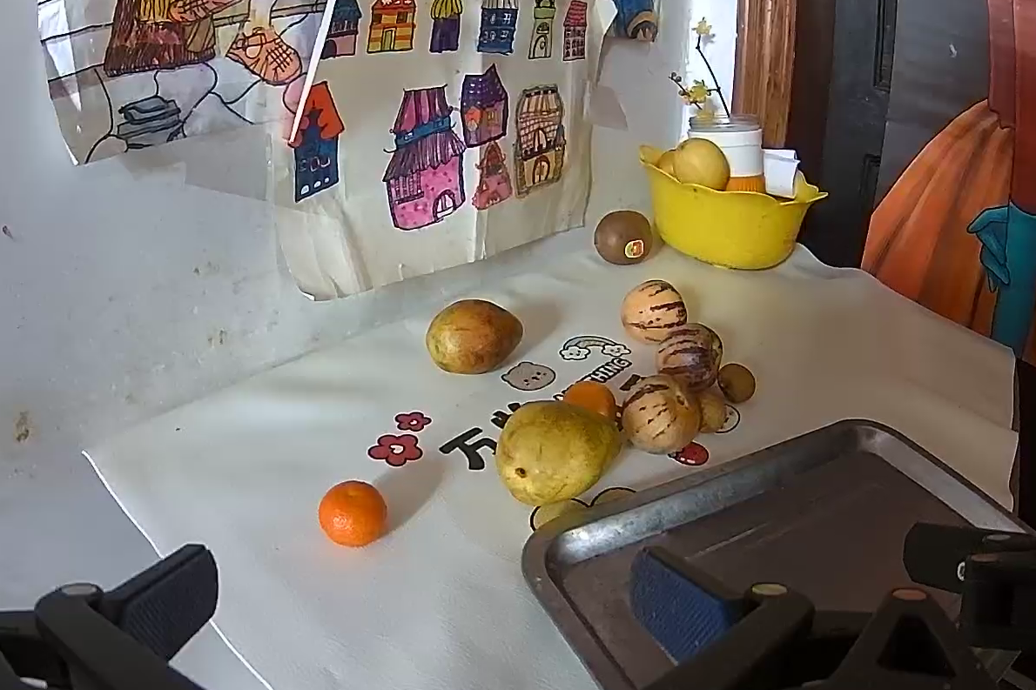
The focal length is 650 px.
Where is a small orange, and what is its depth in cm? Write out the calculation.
Position in the image: (352, 507)
Edges: (318, 513), (386, 513)
Apparent size = 386 - 318 = 68 px
Actual size ≈ 3.4 cm
Distance from the camera = focal length · actual size / apparent size = 650 · 3.4 / 68 = 32.5 cm
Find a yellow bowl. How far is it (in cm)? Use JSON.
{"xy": [723, 229], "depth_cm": 59.1}
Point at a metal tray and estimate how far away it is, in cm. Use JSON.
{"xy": [816, 512], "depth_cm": 32.6}
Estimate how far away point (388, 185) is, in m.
0.47
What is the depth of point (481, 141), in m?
0.51
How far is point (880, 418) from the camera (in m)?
0.40
